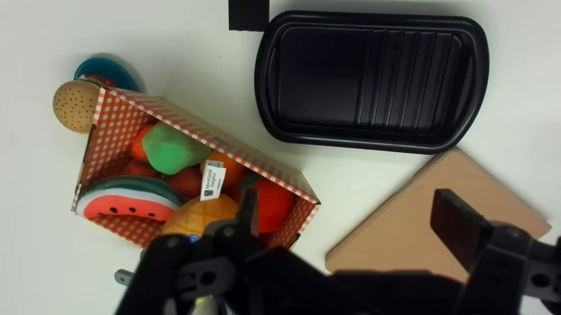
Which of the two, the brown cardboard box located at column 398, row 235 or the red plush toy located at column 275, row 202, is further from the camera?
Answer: The brown cardboard box.
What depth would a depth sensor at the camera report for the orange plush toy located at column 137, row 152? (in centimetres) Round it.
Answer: Around 41 centimetres.
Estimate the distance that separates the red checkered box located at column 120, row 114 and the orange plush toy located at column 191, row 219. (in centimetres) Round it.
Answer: Around 16 centimetres.
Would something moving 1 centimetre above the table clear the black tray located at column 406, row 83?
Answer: No.
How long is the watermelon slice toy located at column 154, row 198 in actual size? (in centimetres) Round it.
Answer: Around 12 centimetres.
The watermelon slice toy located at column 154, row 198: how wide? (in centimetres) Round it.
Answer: Around 5 centimetres.
